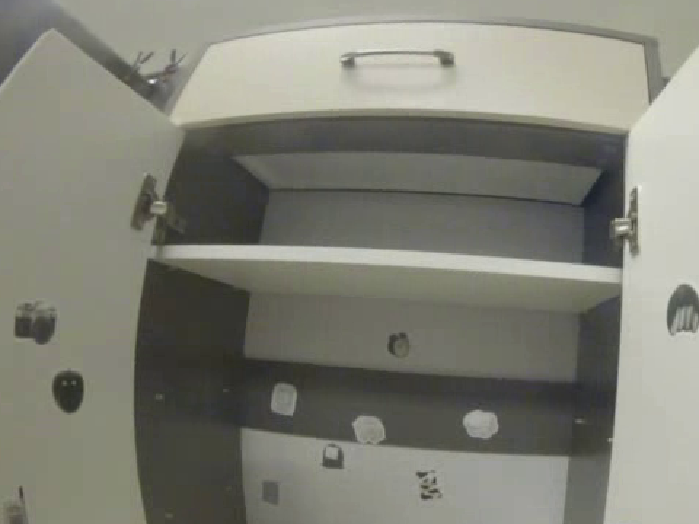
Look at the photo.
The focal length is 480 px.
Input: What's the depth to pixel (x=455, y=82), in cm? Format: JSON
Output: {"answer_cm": 42.5}
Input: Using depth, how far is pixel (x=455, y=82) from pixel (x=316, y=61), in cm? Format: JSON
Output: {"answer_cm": 15.8}
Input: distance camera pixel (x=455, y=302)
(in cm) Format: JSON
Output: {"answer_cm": 60.9}
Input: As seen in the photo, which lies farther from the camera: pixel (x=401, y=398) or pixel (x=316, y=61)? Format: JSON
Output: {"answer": "pixel (x=401, y=398)"}
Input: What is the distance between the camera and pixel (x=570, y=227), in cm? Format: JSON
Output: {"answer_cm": 61.7}
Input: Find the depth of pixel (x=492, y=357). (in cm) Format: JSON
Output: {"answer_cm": 60.0}
